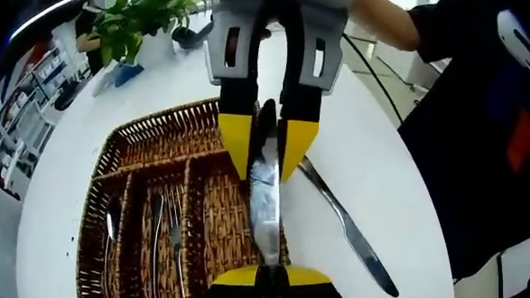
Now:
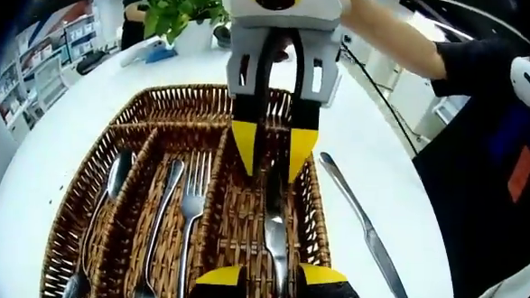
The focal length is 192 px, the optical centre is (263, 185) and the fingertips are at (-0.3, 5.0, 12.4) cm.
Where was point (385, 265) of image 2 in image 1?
[367, 257]
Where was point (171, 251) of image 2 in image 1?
[171, 278]
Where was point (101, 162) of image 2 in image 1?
[97, 212]
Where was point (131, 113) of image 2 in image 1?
[109, 156]
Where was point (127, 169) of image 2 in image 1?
[119, 214]
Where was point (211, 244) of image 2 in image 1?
[197, 268]
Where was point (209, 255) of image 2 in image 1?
[195, 278]
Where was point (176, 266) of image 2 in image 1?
[177, 290]
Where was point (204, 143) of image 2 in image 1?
[176, 174]
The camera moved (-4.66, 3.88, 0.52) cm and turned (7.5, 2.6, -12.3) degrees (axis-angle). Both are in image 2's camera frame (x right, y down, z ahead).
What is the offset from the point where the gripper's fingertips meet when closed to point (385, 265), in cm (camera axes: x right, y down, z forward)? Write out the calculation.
Same point in image 1: (367, 257)
Lens distortion: too large to triangulate
Depth by eye ≈ 16.6 cm
Right of the camera ≈ 13.4 cm
Down from the camera ≈ 8.8 cm
Offset = (right, down, depth) − fingertips = (13.4, 8.8, 16.6) − (-0.3, 5.0, 12.4) = (13.7, 3.8, 4.2) cm
Between the fingers? no
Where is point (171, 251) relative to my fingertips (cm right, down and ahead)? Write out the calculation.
Same point in image 1: (171, 278)
Lens distortion: too large to triangulate
Depth by eye ≈ 14.8 cm
Right of the camera ≈ -8.1 cm
Down from the camera ≈ 5.8 cm
Offset = (right, down, depth) − fingertips = (-8.1, 5.8, 14.8) − (-0.3, 5.0, 12.4) = (-7.8, 0.8, 2.4) cm
Between the fingers? no
